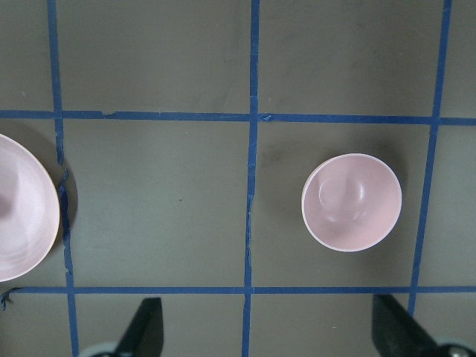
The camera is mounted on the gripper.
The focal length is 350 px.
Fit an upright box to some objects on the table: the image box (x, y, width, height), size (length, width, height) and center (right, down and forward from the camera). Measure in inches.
- pink bowl: [301, 153, 101, 98], [4.6, 4.2, 1.9], [5.4, 1.2, 16.9] in

